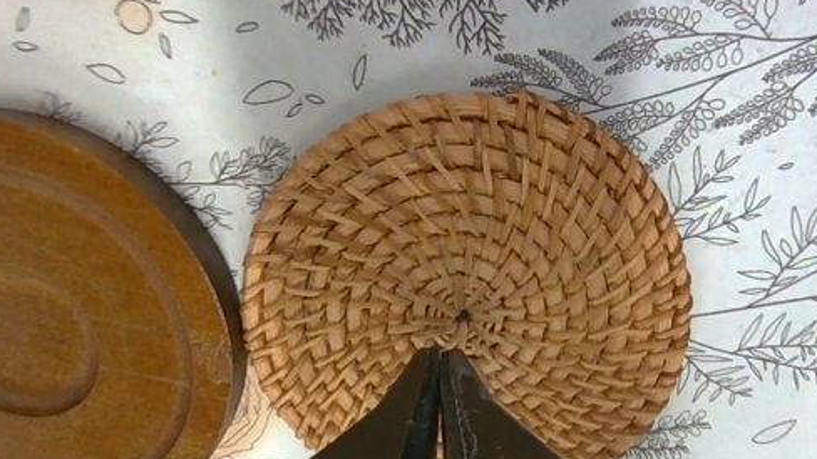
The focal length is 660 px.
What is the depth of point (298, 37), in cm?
14.0
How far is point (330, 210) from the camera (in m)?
0.147
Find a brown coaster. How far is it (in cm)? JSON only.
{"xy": [71, 320], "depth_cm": 15.7}
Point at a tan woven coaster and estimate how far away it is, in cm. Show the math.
Location: (483, 225)
Opposite edges: (248, 257), (689, 290)
Size in pixels = √((689 - 248)² + (290 - 257)²) = 442 px
Physical size ≈ 10.2 cm
Depth = focal length × physical size / size in pixels = 660 × 10.2 / 442 = 15.2 cm
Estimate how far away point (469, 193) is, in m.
0.144
